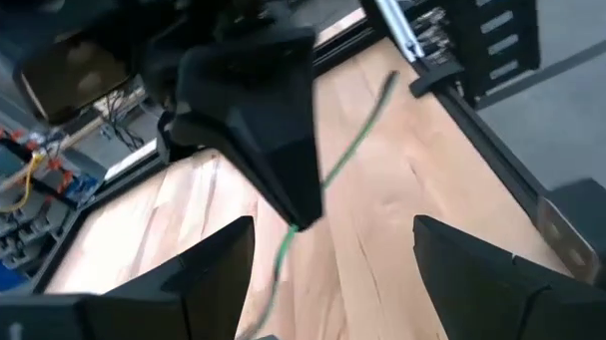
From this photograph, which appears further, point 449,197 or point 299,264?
point 299,264

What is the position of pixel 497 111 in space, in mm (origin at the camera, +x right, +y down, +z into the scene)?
(872, -263, 1433)

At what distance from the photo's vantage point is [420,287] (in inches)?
9.27

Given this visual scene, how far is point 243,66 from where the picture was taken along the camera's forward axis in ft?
0.424

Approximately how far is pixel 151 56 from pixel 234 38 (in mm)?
36

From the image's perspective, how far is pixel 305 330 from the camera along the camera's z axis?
0.261 m

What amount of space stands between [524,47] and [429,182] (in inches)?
16.21

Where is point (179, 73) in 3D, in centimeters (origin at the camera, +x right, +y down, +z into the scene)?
(-4.7, -3.7, 12.4)

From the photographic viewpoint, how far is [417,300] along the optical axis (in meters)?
0.230

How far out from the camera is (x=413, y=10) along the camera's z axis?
0.503 m

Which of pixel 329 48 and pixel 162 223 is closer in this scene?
pixel 162 223

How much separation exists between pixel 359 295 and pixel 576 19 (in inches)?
78.47

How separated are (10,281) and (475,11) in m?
4.179

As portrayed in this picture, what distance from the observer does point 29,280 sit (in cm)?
310.5

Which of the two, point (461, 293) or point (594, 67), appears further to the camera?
point (594, 67)

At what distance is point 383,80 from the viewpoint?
1.460 feet

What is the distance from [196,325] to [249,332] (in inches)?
10.18

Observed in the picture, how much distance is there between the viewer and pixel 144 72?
14.0 cm

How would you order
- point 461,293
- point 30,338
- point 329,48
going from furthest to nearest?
point 329,48
point 461,293
point 30,338

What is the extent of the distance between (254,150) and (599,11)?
6.876 ft

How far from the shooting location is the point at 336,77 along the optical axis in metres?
0.526

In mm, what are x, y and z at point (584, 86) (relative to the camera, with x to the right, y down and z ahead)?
(1132, -337, 1280)

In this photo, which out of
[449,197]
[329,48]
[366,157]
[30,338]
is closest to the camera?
[30,338]
